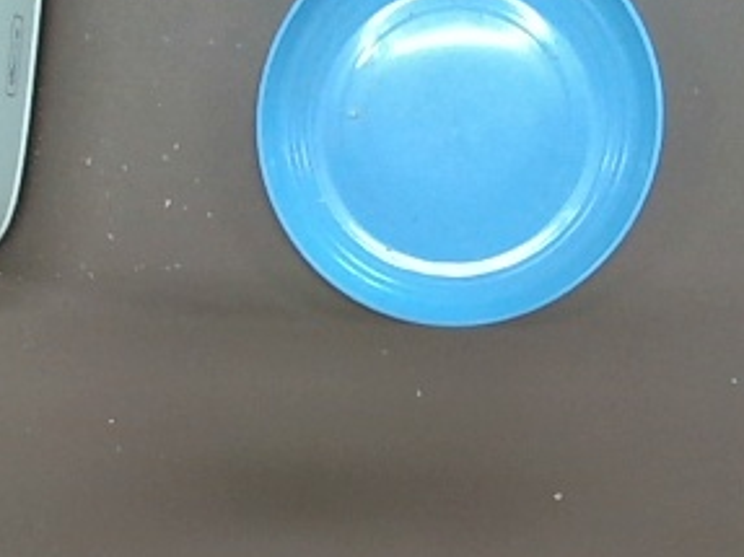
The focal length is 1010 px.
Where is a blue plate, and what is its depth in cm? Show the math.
Position in the image: (462, 84)
Opposite edges: (257, 119), (662, 119)
Size in the image = 662 - 257 = 405 px
Actual size ≈ 19.7 cm
Distance from the camera = focal length * actual size / size in the image = 1010 * 19.7 / 405 = 49.1 cm
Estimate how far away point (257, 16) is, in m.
0.507
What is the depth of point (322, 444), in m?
0.570
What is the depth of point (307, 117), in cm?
51.1
